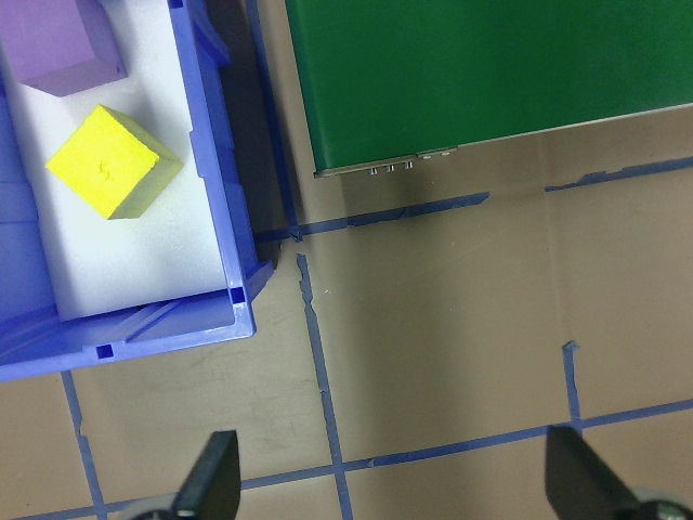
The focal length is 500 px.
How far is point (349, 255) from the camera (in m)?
0.47
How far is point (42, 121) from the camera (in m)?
0.42
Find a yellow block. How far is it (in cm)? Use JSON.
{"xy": [112, 163], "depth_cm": 36.7}
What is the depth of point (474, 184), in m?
0.46
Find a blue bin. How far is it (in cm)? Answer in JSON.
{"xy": [39, 343], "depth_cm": 38.0}
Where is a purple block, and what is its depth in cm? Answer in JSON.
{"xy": [59, 42], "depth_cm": 35.5}
